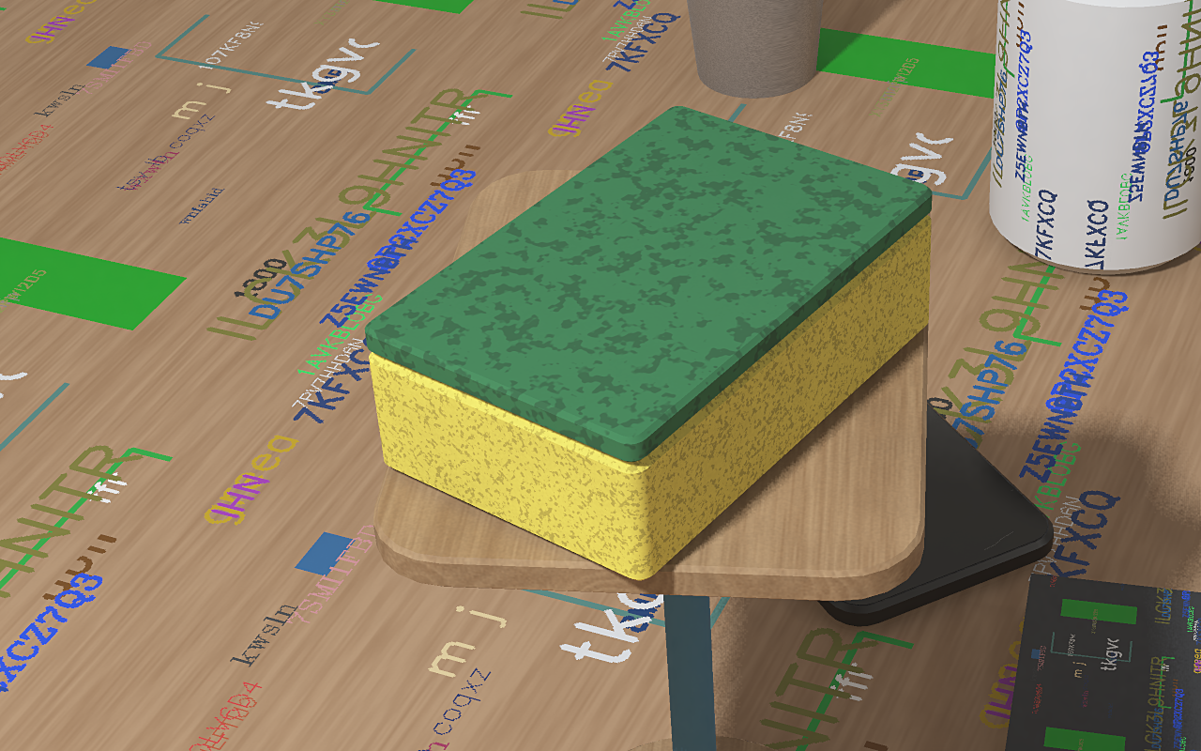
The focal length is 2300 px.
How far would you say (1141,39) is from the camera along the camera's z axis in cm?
76.2

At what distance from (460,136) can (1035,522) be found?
0.329 metres

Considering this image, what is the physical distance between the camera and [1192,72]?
2.543ft

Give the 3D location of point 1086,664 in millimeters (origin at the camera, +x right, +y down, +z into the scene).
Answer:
(136, 81, 645)

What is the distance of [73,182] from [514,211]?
1.330ft

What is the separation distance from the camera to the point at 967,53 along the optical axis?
963 millimetres

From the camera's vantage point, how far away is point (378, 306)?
2.744 ft

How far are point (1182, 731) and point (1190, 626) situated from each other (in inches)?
1.68

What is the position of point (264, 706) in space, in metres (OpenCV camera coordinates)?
(-0.098, 0.096, 0.671)

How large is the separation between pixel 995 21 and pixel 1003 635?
0.386 meters

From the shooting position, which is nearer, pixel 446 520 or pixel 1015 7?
pixel 446 520

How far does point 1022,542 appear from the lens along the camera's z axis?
697 mm

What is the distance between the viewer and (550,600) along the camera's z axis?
0.701 meters

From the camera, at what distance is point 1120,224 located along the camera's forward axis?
0.805m

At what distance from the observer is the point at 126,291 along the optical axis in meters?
0.855

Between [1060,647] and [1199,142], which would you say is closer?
[1060,647]

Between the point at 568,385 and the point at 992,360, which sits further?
the point at 992,360

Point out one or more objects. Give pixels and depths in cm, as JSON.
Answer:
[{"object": "sponge", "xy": [652, 335], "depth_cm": 45.6}]
